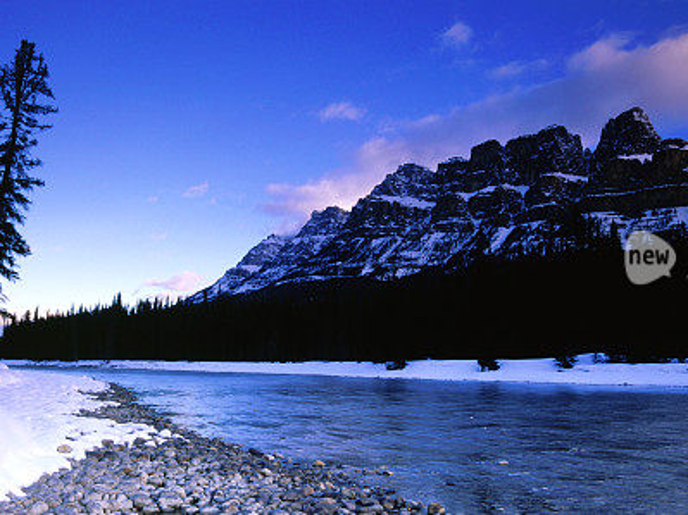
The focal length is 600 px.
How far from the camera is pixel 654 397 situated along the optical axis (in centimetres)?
3286

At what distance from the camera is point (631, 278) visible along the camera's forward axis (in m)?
76.1

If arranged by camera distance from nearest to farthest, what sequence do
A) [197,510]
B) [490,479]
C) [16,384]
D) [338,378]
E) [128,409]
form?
[197,510], [490,479], [128,409], [16,384], [338,378]

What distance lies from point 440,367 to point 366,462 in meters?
58.4

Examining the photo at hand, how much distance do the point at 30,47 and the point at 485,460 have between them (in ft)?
92.1

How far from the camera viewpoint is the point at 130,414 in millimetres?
18779

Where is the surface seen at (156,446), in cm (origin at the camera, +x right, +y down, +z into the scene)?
(-395, 398, 1232)

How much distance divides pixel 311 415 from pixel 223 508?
13940 millimetres

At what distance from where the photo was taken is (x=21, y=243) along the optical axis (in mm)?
29541

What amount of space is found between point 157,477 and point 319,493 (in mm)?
2495

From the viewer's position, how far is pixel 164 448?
12082 millimetres

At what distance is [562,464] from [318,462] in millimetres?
4881

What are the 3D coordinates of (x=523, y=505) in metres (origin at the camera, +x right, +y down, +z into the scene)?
(2.50, 3.48, 8.49)

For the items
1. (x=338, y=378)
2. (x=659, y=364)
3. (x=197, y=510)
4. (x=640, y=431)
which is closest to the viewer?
(x=197, y=510)

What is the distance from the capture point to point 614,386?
148 feet

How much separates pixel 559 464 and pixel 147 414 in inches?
523

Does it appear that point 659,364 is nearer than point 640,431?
No

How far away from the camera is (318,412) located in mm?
22677

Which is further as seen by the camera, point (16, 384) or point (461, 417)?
point (16, 384)

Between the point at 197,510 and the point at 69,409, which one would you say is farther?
the point at 69,409

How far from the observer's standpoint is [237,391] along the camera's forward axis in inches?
1382

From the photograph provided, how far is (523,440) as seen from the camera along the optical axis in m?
15.5

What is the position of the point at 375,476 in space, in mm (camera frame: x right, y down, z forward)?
(517, 3765, 10283)
